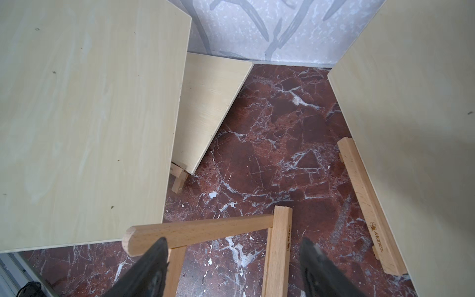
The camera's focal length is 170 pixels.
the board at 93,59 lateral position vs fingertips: 21.5 cm to the left
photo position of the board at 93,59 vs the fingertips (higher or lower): higher
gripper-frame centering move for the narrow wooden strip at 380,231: 21.0 cm to the right, 11.5 cm down
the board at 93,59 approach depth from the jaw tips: 22.1 cm
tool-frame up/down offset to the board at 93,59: 9.0 cm up
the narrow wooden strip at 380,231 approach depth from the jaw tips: 10.3 cm
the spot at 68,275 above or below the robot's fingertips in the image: below
